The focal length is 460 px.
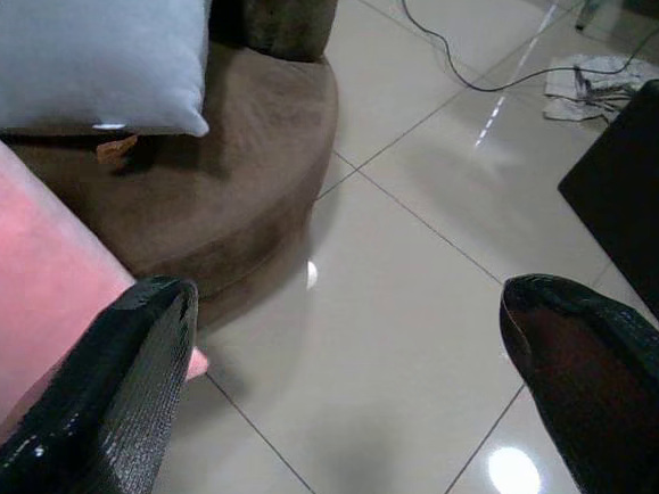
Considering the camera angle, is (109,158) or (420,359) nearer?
(109,158)

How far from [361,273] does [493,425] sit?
36.4 cm

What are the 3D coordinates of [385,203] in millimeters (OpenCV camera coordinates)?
(123, -98, 1045)

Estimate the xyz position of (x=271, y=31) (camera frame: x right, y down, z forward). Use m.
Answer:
(-0.084, -0.311, 0.665)

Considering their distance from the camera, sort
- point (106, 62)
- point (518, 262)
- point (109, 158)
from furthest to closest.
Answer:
point (518, 262) > point (109, 158) > point (106, 62)

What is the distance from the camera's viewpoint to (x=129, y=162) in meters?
0.519

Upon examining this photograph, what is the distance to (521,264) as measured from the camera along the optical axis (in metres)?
0.998

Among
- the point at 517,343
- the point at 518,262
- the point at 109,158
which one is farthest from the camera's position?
the point at 518,262

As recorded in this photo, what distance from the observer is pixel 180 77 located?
1.448 ft

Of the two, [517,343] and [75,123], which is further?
[75,123]

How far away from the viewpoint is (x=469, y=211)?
3.487 feet

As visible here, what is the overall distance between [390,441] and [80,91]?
0.688 meters

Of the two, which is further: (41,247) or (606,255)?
(606,255)

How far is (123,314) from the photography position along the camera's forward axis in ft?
0.242

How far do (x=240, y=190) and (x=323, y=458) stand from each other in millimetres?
476

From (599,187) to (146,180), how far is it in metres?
0.935

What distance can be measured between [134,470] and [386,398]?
80.3 centimetres

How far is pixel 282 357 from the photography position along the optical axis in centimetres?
84.4

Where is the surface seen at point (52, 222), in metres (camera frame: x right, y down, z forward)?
(-0.219, -0.019, 0.359)

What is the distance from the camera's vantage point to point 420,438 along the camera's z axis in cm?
79.5

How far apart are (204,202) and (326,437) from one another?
469 millimetres

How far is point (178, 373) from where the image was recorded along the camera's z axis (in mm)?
91

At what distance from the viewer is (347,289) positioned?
36.39 inches
